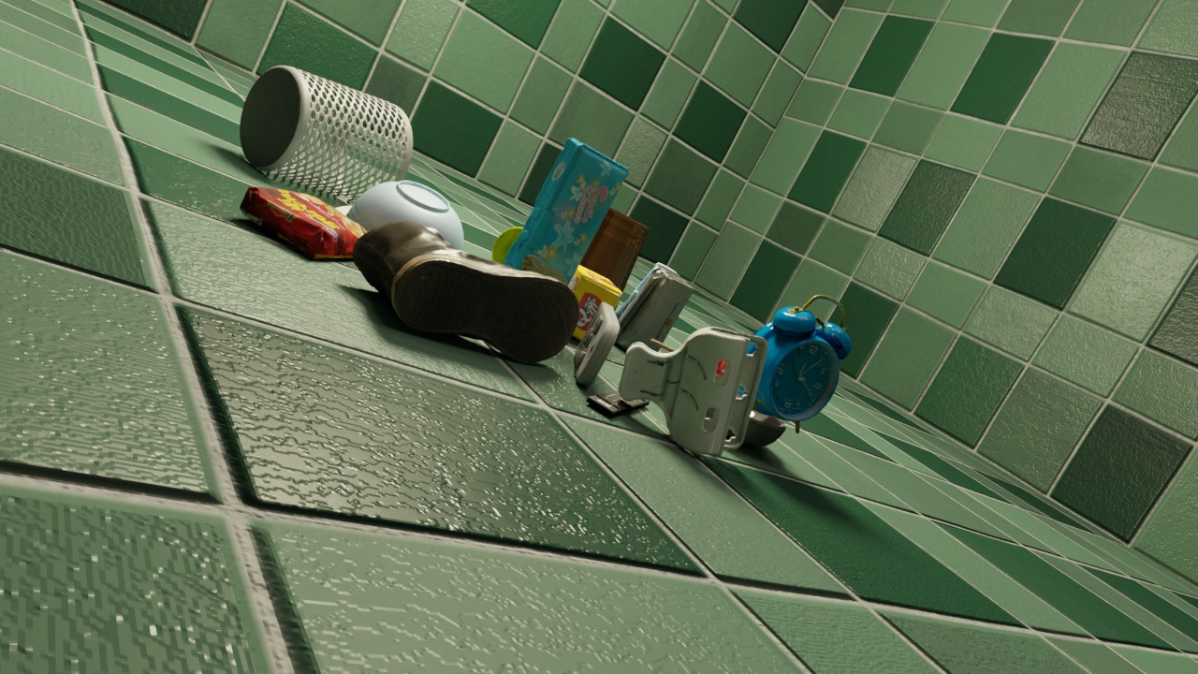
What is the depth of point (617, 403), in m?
0.893
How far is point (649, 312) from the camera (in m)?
1.241
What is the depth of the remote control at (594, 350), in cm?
95.2
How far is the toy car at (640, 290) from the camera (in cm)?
137.5
